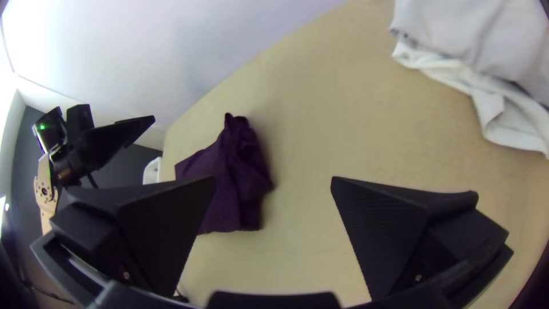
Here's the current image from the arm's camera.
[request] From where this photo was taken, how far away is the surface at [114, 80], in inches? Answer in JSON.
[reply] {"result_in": 24.2}
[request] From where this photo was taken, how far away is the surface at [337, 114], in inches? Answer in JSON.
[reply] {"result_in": 10.5}
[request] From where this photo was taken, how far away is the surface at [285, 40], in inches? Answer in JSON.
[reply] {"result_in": 15.3}
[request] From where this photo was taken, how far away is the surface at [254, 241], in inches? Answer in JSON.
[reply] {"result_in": 11.9}
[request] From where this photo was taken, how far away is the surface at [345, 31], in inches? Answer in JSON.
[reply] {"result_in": 11.3}
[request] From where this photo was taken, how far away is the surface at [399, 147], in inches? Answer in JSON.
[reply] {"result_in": 7.8}
